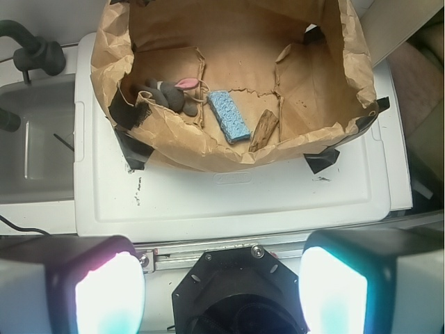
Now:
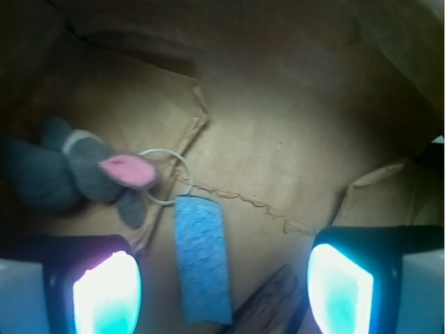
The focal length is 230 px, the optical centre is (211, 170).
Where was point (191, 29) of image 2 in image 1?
[184, 27]
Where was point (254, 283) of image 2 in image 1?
[254, 122]
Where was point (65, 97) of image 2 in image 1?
[137, 79]
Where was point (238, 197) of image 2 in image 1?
[232, 90]
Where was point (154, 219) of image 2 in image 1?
[201, 110]
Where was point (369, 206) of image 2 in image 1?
[289, 70]
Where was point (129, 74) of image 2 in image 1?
[162, 58]
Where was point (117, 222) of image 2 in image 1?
[186, 117]
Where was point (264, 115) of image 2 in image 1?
[228, 53]
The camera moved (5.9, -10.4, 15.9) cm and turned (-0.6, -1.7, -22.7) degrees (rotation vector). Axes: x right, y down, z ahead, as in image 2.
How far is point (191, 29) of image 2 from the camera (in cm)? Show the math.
In image 1: (184, 27)
Lens distortion: small
With the camera's turn undone = (184, 27) rotated by (0.6, 1.7, 22.7) degrees = (249, 26)
Parallax in x = 249 − 191 = 58 px
Pixels from centre = 249 − 211 = 38 px
Depth = (focal length × move right − pixels from centre × move ahead) ÷ parallax = (230 × 5.9 − 38 × 15.9) ÷ 58 = (1357 − 604.2) ÷ 58 = 752.8 ÷ 58 = 13.0 cm
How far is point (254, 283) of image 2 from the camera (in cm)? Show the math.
In image 1: (254, 122)
Lens distortion: small
With the camera's turn undone = (254, 122) rotated by (0.6, 1.7, 22.7) degrees = (277, 141)
Parallax in y = 141 − 283 = -142 px
Pixels from centre = 141 − 170 = -29 px
Depth = (focal length × move down − pixels from centre × move ahead) ÷ parallax = (230 × (-10.4) − (-29) × 15.9) ÷ (-142) = (-2392 − (-461.1)) ÷ (-142) = -1930.9 ÷ (-142) = 13.6 cm
